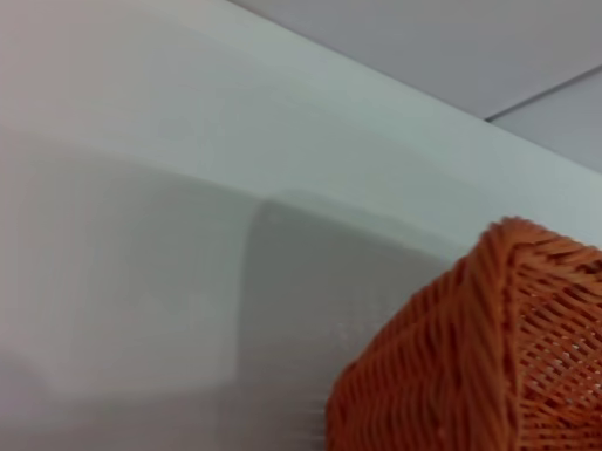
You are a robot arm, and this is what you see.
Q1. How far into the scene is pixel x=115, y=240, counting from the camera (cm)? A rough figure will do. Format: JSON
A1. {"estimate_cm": 24}

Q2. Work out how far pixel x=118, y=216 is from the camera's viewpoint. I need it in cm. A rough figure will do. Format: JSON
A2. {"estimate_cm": 25}

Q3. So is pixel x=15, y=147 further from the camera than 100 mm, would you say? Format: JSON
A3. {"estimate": true}

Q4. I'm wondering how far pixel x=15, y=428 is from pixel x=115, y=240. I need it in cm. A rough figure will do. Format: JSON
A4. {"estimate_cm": 7}

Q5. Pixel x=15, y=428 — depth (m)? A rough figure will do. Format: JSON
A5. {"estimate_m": 0.21}

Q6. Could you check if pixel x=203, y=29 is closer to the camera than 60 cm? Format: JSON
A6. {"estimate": true}

